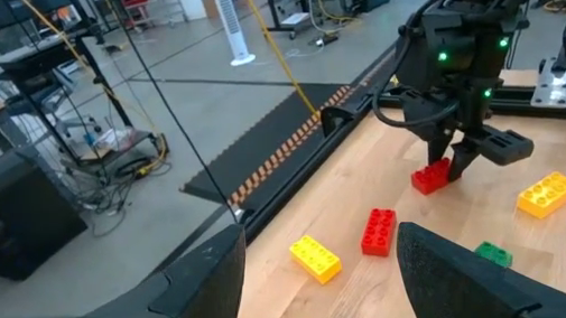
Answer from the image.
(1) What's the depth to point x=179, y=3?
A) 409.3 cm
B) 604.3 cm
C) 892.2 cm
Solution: B)
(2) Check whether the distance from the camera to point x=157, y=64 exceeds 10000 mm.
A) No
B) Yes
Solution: A)
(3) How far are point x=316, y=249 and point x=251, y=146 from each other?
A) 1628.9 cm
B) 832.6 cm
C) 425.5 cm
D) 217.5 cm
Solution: D)
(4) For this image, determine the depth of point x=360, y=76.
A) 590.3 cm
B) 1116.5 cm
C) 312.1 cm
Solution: C)
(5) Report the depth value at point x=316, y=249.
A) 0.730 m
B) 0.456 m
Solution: B)
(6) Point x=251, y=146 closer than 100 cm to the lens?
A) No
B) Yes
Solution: A)
